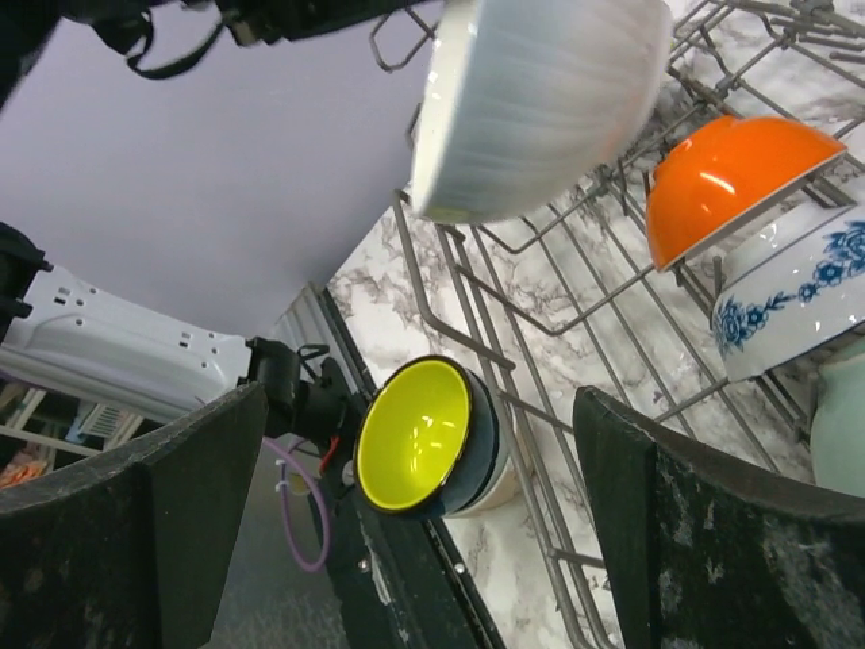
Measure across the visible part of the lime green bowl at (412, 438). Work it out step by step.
True size ~ 11.7 cm
Edges: (377, 508), (450, 361)
Size in pixels = sqrt((450 - 377)**2 + (508 - 361)**2) = 164 px
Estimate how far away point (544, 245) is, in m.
0.54
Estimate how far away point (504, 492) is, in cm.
39.3
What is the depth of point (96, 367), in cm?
46.2
